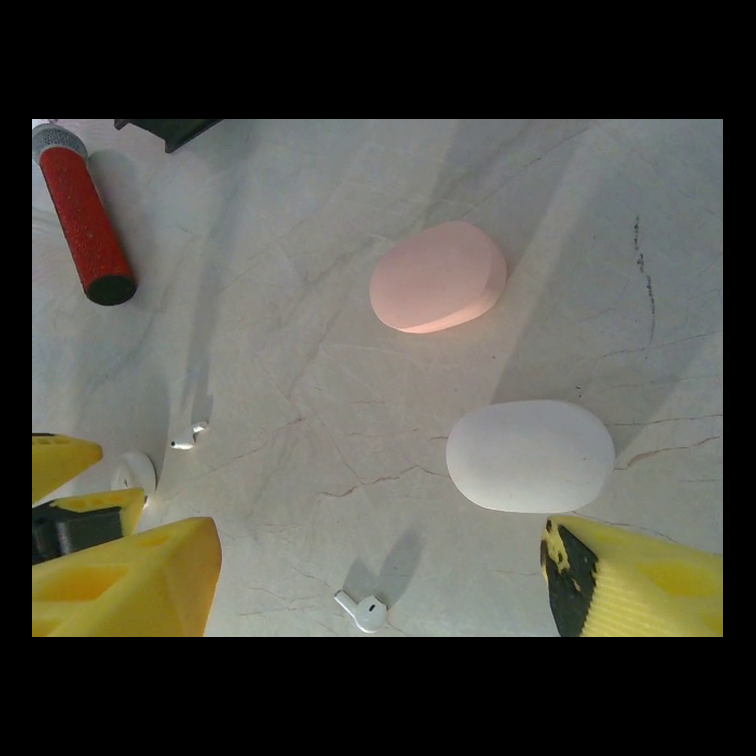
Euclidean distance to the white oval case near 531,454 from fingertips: 8.0 centimetres
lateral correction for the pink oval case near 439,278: right 2.6 centimetres
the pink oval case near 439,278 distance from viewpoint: 17.5 centimetres
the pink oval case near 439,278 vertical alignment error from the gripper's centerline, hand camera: up 3.3 centimetres
